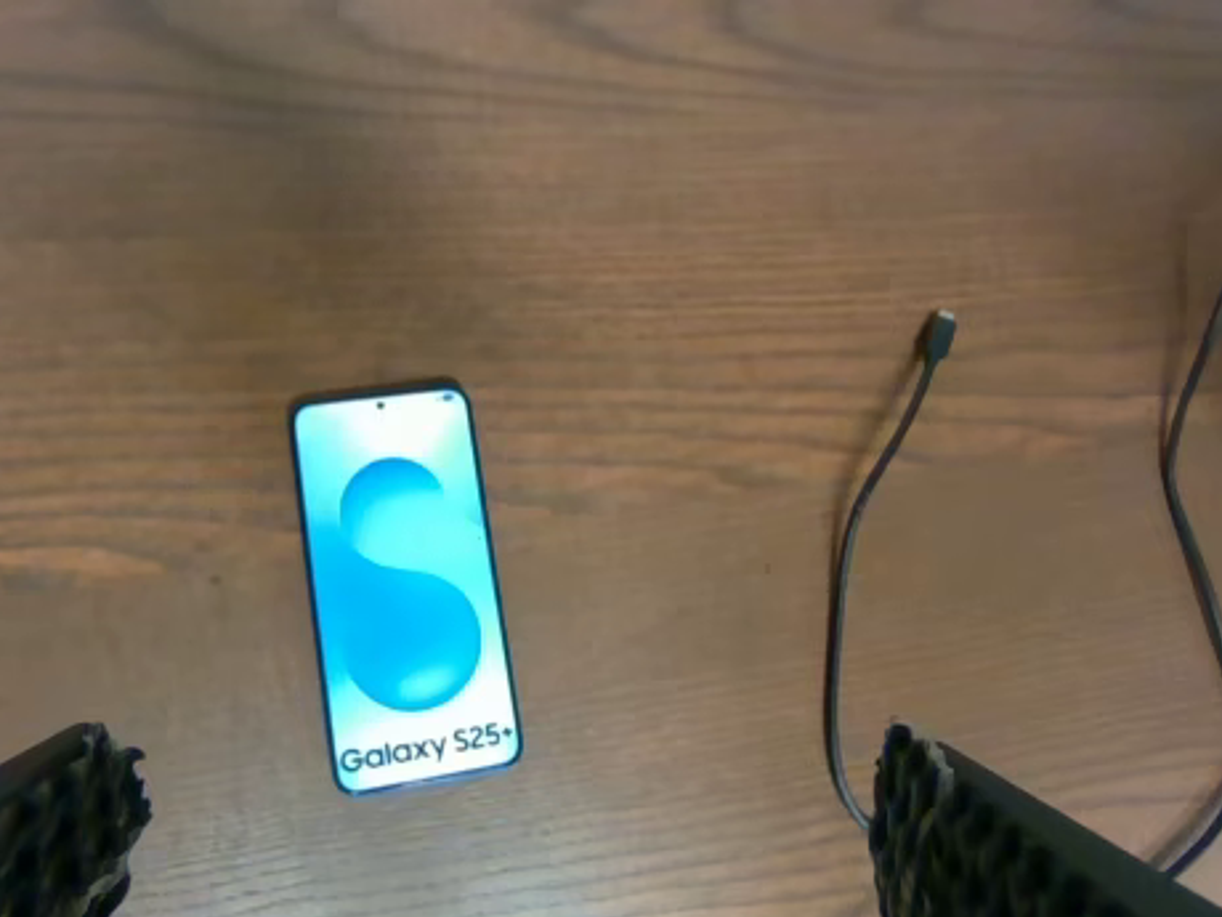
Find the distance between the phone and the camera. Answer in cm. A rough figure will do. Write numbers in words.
Thirty-four centimetres
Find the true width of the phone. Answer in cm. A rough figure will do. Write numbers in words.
Seven centimetres
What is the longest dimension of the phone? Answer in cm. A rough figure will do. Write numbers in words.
Sixteen centimetres
